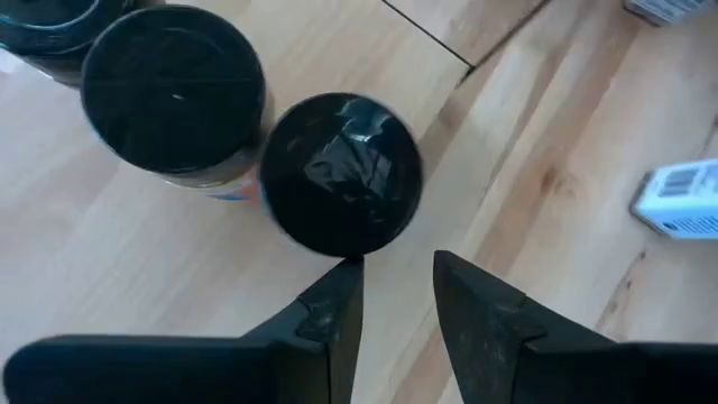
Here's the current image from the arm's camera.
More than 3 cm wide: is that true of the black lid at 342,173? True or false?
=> true
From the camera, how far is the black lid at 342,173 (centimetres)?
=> 9.6
